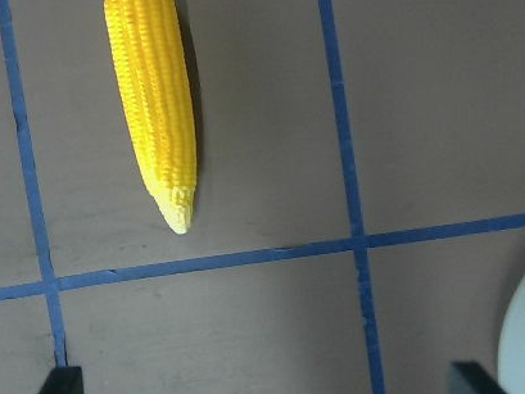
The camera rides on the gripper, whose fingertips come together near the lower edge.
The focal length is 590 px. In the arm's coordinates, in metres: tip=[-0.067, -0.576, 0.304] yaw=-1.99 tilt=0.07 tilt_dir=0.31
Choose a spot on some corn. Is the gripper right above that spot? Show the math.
Corn: at (140, 8)
Where the gripper would land: (249, 221)
Offset right in the picture ≈ -0.072 m
Offset up in the picture ≈ 0.150 m
Picture right, in the arm's axes = (cos(yaw), sin(yaw)) = (cos(-1.99), sin(-1.99)) = (-0.407, -0.913)
Picture up, in the arm's axes = (-sin(yaw), cos(yaw)) = (0.913, -0.407)
Move = offset right · picture right + offset up · picture up = -0.072 · (-0.407, -0.913) + 0.150 · (0.913, -0.407) = (0.166, 0.005) m
Goal = tip + move = (-0.067, -0.576) + (0.166, 0.005) = (0.099, -0.571) m
Distance to move = √(0.166² + 0.005²) = 0.166 m
Lined up (within 0.02 m)? 0.166 ≥ 0.02, so no
